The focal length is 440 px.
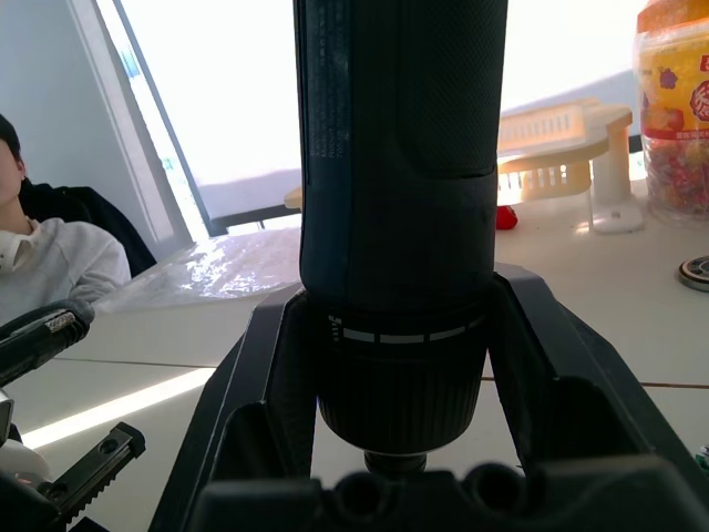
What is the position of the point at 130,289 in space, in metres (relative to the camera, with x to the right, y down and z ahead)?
(-0.391, 0.035, 0.740)

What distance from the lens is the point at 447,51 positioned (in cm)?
6.3

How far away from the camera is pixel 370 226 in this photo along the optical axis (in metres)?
0.071

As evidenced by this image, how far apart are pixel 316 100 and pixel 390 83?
13mm

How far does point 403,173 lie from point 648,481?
0.053 meters

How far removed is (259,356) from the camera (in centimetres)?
6.9

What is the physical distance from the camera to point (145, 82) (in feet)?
3.349

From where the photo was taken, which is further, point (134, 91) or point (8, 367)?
point (134, 91)

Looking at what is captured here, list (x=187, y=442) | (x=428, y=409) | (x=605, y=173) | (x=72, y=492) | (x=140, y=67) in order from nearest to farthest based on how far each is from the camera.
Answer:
1. (x=187, y=442)
2. (x=428, y=409)
3. (x=72, y=492)
4. (x=605, y=173)
5. (x=140, y=67)

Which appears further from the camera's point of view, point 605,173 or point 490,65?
point 605,173

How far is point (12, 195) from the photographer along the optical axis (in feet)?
2.672

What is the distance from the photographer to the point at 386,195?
2.72 inches

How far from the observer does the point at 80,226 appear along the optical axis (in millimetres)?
887

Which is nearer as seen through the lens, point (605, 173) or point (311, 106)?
point (311, 106)

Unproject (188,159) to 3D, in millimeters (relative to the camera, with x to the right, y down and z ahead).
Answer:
(-427, -280, 1090)

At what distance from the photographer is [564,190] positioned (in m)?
0.425

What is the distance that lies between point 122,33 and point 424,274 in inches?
48.98

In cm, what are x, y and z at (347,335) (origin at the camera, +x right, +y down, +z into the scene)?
(-0.2, 1.2, 7.8)

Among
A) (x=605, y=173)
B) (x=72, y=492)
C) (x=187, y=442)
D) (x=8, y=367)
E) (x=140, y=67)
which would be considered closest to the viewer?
(x=187, y=442)

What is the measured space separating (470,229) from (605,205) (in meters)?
0.447

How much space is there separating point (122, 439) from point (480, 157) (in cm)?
21.1

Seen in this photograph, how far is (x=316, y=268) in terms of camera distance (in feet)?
0.259

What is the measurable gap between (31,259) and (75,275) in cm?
7.9
